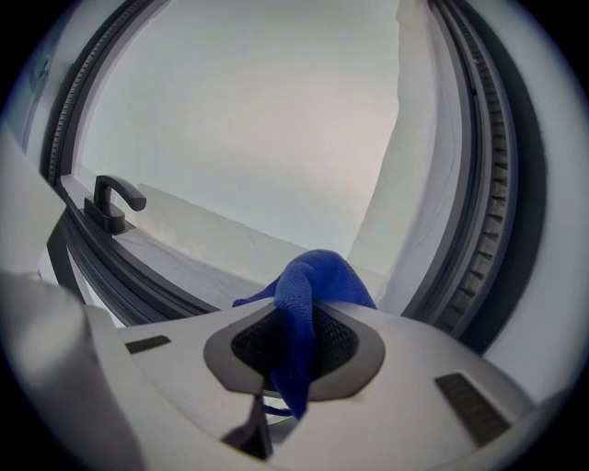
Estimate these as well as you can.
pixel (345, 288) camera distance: 0.101 metres.
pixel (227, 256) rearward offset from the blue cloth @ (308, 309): 0.043 metres.
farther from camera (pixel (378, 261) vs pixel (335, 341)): Pixel (378, 261).
